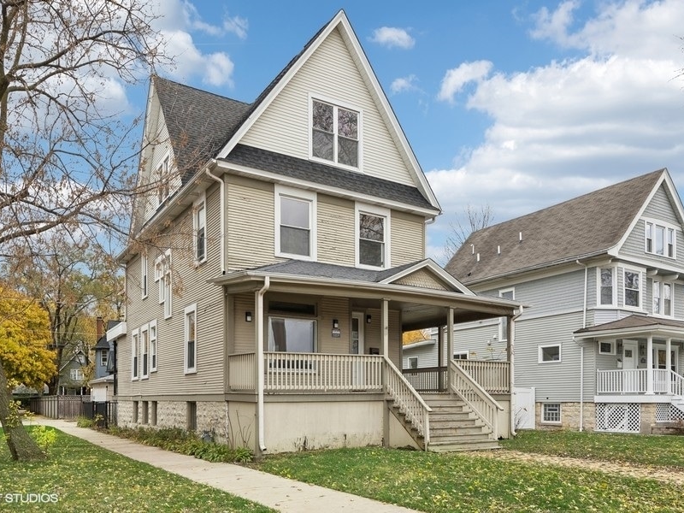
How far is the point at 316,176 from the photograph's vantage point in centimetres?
1840

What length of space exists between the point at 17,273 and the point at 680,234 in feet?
84.4

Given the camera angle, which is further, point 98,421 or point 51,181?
point 98,421

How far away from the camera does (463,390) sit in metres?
17.7

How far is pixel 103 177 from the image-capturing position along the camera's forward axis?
12507 mm

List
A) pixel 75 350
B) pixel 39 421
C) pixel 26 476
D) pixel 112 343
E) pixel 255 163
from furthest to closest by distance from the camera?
pixel 75 350 → pixel 39 421 → pixel 112 343 → pixel 255 163 → pixel 26 476

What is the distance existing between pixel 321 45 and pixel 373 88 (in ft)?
6.74

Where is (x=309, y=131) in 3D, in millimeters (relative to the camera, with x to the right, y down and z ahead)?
(-901, -3425, 18887)

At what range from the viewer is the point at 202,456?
49.8 feet

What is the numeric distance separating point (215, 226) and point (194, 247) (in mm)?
1605

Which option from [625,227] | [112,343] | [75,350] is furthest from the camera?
[75,350]

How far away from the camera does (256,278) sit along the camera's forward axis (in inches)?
574

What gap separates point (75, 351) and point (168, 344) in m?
46.5

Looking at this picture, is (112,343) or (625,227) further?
(112,343)

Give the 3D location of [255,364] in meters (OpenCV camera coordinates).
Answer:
(-1.87, 2.34, 14.92)

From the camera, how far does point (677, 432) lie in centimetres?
2242

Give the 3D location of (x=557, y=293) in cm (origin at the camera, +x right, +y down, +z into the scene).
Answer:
(851, 147, 2738)

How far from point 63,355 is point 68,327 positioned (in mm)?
7294

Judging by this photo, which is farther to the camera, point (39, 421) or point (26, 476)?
point (39, 421)

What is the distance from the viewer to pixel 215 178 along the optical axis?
16.6 m

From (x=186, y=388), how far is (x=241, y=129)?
7.32 m

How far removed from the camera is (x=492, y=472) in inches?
456

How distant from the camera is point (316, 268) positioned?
1729cm
